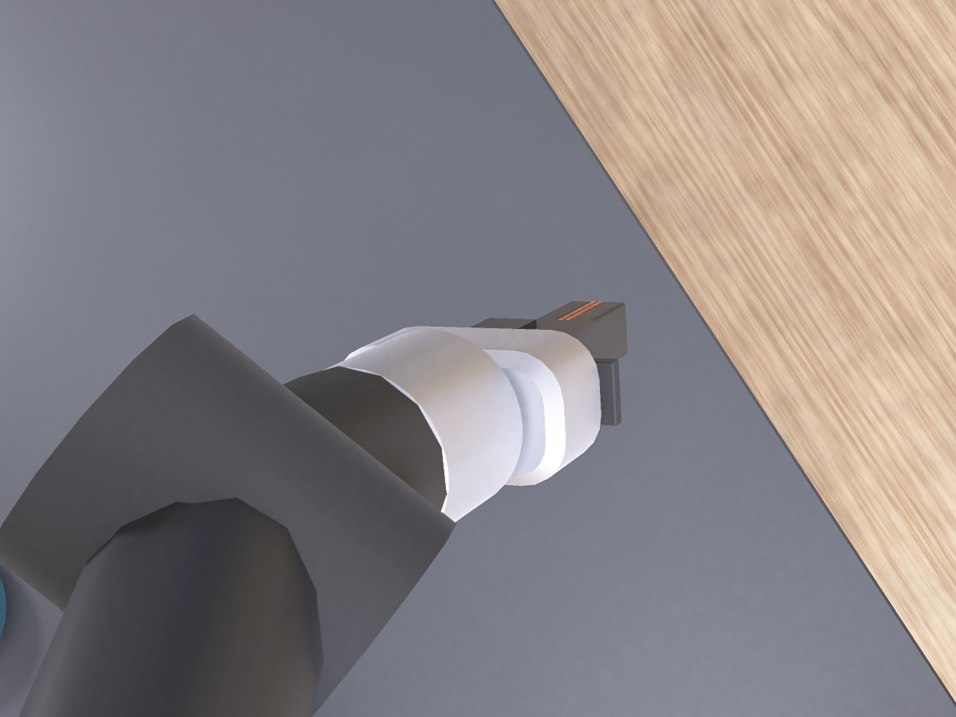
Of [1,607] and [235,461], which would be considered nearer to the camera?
[235,461]

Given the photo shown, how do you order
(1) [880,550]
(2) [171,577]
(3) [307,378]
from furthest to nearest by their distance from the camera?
(1) [880,550] > (3) [307,378] > (2) [171,577]

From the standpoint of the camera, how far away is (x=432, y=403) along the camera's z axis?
0.534m

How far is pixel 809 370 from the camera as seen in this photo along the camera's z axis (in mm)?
1959

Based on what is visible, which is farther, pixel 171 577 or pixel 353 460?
pixel 353 460

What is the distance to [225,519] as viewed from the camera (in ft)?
1.415

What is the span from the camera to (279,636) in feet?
1.348

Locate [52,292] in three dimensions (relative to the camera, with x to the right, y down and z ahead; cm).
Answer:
(-24.8, -3.8, 102.2)

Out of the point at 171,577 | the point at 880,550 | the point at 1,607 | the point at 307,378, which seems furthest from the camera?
the point at 880,550

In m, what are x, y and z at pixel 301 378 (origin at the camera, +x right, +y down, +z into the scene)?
(-0.053, 0.006, 0.530)

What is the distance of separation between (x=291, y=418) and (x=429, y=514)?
0.045m

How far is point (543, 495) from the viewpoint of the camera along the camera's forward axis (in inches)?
40.22

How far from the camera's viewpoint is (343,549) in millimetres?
443

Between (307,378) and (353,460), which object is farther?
(307,378)

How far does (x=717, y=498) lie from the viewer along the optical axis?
1.022m

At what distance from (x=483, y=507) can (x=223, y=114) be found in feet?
0.901

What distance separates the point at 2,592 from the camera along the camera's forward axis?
1.018m

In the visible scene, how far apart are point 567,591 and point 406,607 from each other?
94mm

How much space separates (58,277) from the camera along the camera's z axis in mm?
1022

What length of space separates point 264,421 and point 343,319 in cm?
56.9

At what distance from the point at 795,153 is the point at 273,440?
62.26 inches

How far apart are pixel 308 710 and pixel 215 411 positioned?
81 mm

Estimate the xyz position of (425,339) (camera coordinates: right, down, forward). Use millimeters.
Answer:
(-17, -6, 572)
